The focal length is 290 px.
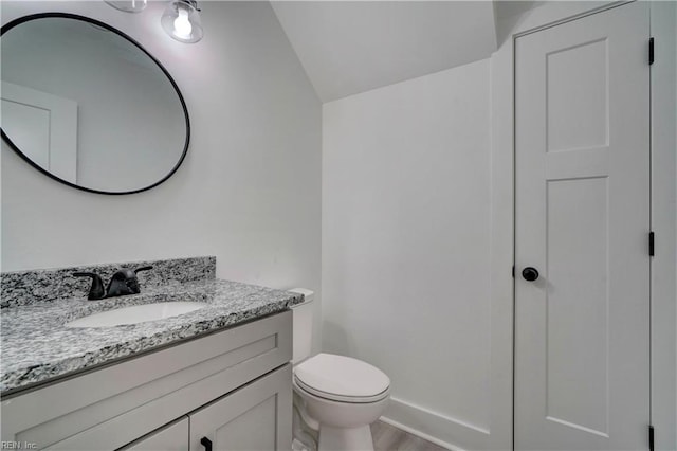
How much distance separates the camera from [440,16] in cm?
146

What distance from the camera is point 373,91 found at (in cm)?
187

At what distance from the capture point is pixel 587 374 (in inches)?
51.5

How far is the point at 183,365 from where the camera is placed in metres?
0.69

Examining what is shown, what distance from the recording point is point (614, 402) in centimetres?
126

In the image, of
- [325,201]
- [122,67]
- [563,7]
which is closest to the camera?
[122,67]

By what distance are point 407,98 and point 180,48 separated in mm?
1199

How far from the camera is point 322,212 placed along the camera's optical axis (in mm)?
2113

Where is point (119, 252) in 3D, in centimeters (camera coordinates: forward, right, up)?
(108, -81, -10)

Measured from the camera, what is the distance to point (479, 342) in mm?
1523

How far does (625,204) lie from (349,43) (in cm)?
159

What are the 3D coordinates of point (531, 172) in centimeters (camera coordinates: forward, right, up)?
(142, 94, 26)

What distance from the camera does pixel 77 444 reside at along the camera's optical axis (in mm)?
544

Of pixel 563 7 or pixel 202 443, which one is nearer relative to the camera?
pixel 202 443

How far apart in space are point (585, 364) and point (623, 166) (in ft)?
2.90

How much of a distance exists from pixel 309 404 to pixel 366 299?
739mm

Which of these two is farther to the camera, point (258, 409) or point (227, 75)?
point (227, 75)

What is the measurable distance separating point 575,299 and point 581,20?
1.26 meters

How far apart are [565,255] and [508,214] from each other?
303 mm

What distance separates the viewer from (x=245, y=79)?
1.55m

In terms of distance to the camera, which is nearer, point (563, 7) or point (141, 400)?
point (141, 400)

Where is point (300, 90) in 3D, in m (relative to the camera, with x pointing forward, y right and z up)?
(1.91, -0.25, 0.88)

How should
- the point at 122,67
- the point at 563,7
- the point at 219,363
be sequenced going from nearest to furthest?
1. the point at 219,363
2. the point at 122,67
3. the point at 563,7
